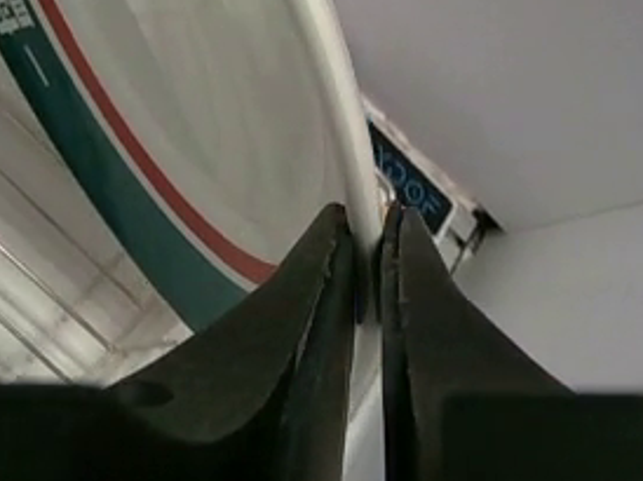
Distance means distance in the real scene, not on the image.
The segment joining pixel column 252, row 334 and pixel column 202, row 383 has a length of 0.013m.
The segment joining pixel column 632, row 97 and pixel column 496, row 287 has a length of 0.185m.
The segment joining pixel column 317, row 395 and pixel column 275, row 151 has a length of 0.116m.
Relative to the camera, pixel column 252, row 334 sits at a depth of 0.095m.
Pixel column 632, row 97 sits 0.516m from the camera.
